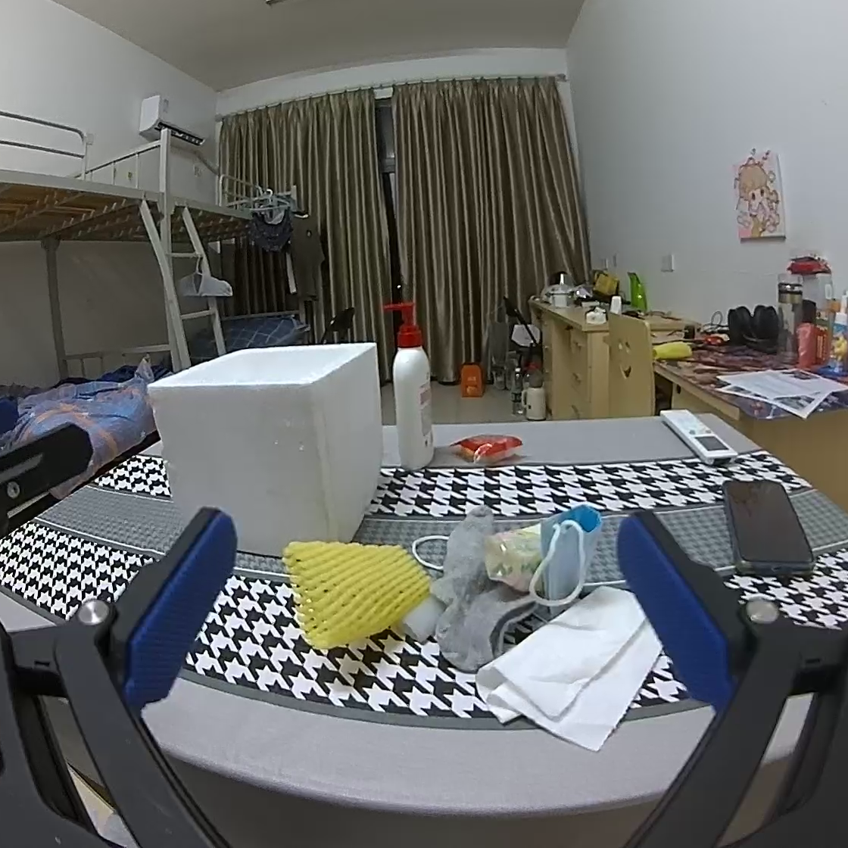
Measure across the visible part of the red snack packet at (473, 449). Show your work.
Actual size ≈ 8.9 cm
Edges: (450, 449), (518, 449)
Apparent size = 518 - 450 = 68 px
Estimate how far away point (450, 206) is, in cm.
381.9
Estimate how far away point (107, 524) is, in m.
0.42
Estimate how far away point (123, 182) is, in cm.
266.4
